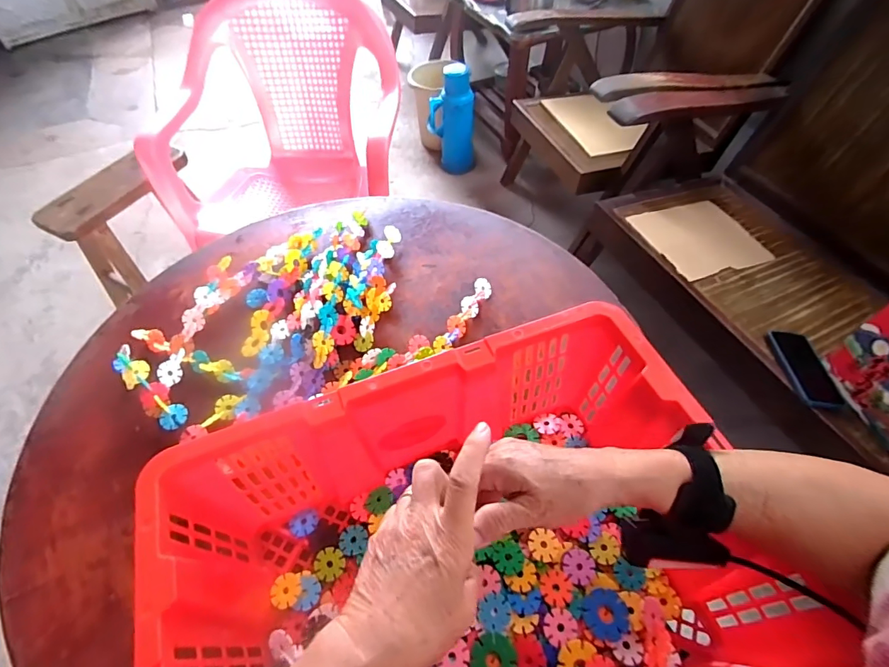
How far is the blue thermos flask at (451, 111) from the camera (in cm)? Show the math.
Edge pixels: (453, 61), (453, 175)
Actual span ≈ 41.1 cm
Apparent span = 175 - 61 = 114 px
Focal length ≈ 450 px
Depth = focal length · actual span / apparent span = 450 · 41.1 / 114 = 162.2 cm
